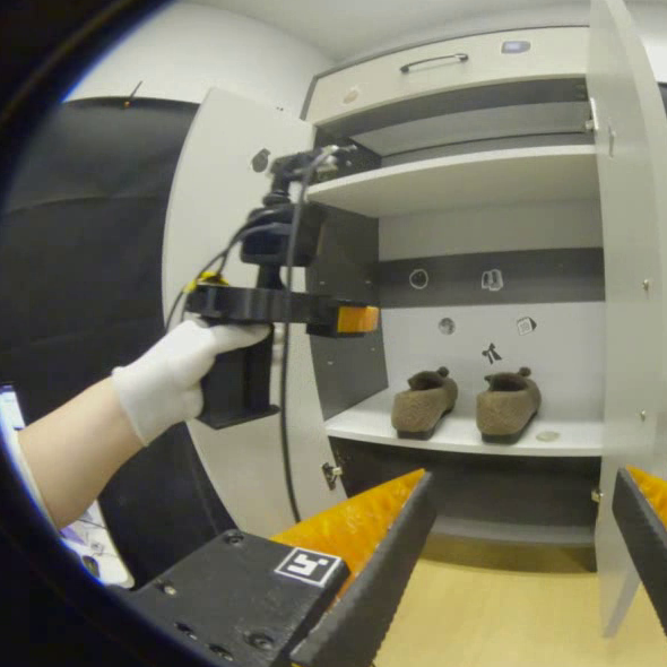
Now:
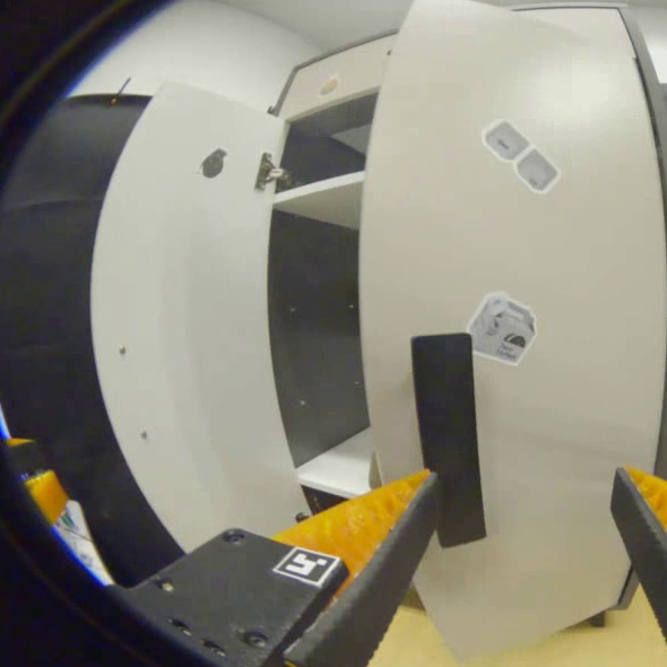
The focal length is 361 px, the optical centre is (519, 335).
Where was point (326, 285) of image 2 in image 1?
[349, 265]
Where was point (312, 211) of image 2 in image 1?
[339, 202]
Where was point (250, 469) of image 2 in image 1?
[289, 418]
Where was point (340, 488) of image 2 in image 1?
[363, 434]
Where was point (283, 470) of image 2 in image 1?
[313, 424]
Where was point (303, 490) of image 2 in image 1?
[329, 440]
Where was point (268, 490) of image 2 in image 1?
[299, 442]
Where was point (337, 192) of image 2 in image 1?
[362, 185]
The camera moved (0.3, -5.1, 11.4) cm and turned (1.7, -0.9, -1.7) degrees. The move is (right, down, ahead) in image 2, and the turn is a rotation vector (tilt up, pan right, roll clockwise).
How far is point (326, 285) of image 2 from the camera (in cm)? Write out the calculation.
Match in image 1: (349, 265)
Lens distortion: too large to triangulate
Depth: about 53.5 cm
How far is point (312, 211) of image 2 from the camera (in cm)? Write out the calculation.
Match in image 1: (339, 202)
Lens distortion: too large to triangulate
Depth: about 44.6 cm
